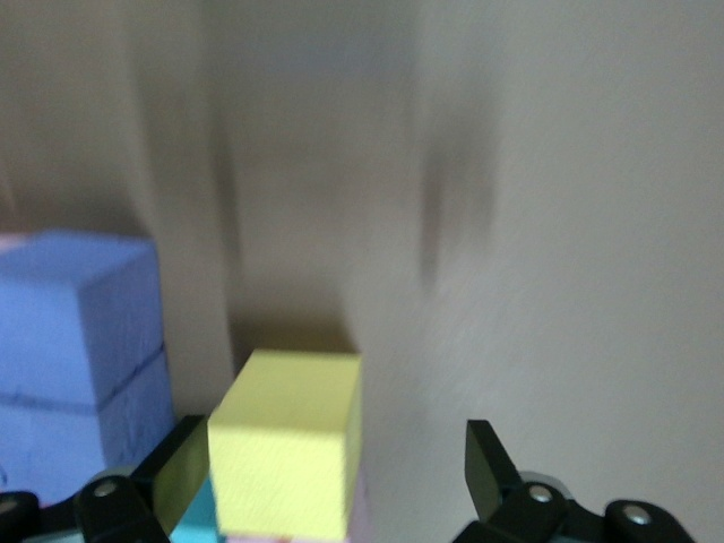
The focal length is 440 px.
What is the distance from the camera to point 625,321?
0.703 feet

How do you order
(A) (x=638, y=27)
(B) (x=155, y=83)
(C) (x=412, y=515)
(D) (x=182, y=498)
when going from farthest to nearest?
(C) (x=412, y=515), (B) (x=155, y=83), (A) (x=638, y=27), (D) (x=182, y=498)

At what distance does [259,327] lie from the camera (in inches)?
9.17

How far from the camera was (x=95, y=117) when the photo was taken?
202 millimetres

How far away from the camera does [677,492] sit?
24.7 centimetres

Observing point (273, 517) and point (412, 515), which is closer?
point (273, 517)

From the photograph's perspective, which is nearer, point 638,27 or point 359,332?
point 638,27

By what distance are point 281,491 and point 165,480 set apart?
73 millimetres

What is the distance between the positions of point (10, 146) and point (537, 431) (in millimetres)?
307

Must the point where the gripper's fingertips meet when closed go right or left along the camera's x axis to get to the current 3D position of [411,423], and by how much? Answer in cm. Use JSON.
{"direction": "right", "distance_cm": 3.6}

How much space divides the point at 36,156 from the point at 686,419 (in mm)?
356

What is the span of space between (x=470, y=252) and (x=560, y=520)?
5.14 inches

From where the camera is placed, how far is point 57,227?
224mm

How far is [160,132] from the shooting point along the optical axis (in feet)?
0.663

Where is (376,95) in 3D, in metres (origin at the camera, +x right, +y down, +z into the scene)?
(0.005, -0.078, 0.188)

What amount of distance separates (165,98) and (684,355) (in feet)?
0.912

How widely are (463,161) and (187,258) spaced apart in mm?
144

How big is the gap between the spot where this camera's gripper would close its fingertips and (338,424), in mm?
15

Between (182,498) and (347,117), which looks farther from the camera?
(347,117)

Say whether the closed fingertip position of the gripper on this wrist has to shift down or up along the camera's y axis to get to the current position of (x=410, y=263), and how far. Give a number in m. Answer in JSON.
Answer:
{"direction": "up", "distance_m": 0.069}

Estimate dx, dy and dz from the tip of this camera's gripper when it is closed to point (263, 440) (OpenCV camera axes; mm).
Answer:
(-30, 3, 9)

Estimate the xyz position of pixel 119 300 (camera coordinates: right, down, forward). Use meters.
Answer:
(-0.111, 0.011, 0.196)

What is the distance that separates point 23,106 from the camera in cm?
20.3

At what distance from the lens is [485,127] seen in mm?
189

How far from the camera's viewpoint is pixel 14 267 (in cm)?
18.0

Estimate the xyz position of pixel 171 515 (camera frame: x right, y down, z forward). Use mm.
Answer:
(-54, 67, 121)

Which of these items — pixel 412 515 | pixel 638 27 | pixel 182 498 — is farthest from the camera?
pixel 412 515
